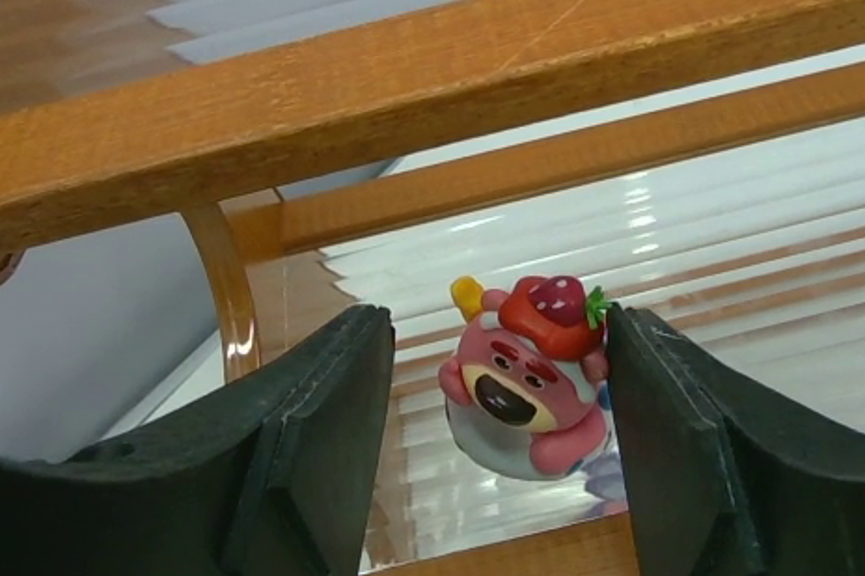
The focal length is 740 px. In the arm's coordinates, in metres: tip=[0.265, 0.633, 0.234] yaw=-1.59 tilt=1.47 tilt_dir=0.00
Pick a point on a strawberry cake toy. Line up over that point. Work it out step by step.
Strawberry cake toy: at (524, 377)
Where the gripper would land: (486, 291)
Error right in the image ~ 0.006 m
Error up in the image ~ -0.016 m
Image right, in the arm's axes = (cos(yaw), sin(yaw)) = (cos(-1.59), sin(-1.59)) = (-0.019, -1.000)
Image up, in the arm's axes = (-sin(yaw), cos(yaw)) = (1.000, -0.019)
Move = error right * image right + error up * image up = 0.006 * (-0.019, -1.000) + (-0.016) * (1.000, -0.019) = (-0.016, -0.006) m
New position = tip + move = (0.265, 0.633) + (-0.016, -0.006) = (0.249, 0.627) m
Length of the move = sqrt((-0.016)**2 + (-0.006)**2) = 0.017 m
Lined up already (within 0.02 m)? 0.017 < 0.02, so yes
